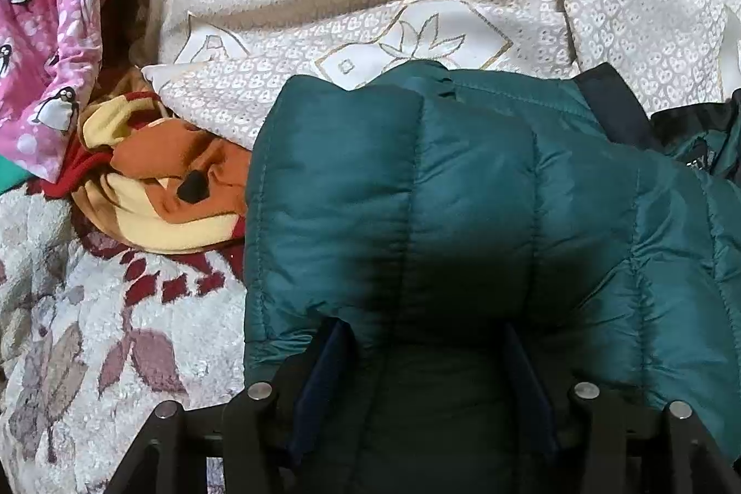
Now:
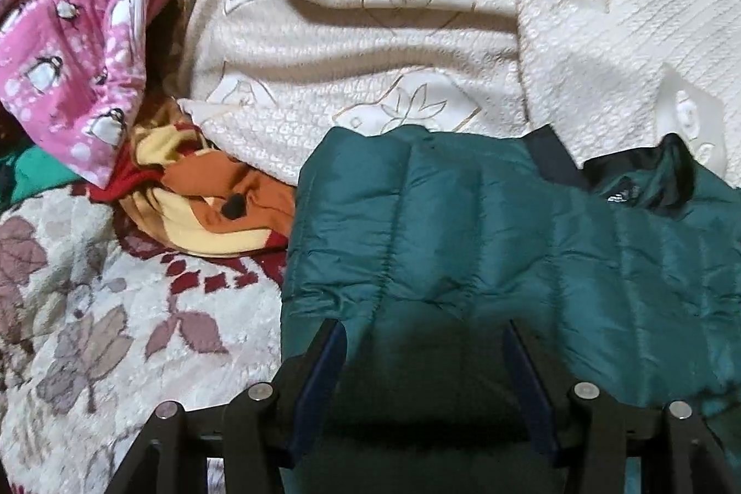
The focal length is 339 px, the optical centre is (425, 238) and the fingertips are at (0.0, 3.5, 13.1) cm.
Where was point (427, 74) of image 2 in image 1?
[438, 3]
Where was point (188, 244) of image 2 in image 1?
[144, 239]
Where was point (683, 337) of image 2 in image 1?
out of view
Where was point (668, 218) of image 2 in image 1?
out of view
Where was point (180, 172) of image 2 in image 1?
[129, 151]
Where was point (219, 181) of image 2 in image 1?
[174, 157]
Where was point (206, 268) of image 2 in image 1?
[167, 268]
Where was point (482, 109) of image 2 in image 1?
[514, 44]
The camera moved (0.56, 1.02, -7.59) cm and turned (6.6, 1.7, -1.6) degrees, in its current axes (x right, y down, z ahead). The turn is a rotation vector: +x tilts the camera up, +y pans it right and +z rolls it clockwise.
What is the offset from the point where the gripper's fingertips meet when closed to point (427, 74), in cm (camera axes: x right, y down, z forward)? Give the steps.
In image 1: (438, 3)
Lens distortion: too large to triangulate
Depth: about 29.7 cm
Right of the camera: about 0.2 cm
Down from the camera: about -15.7 cm
Offset = (right, down, depth) - fingertips = (0.2, -15.7, 29.7) - (0.0, 3.5, 13.1) = (0.2, -19.2, 16.6) cm
Between the fingers? no
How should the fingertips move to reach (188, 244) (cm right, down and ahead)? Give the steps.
In image 1: (144, 239)
Lens distortion: too large to triangulate
Depth: about 25.0 cm
Right of the camera: about -21.3 cm
Down from the camera: about 0.5 cm
Offset = (right, down, depth) - fingertips = (-21.3, 0.5, 25.0) - (0.0, 3.5, 13.1) = (-21.3, -3.0, 11.9) cm
Between the fingers? no
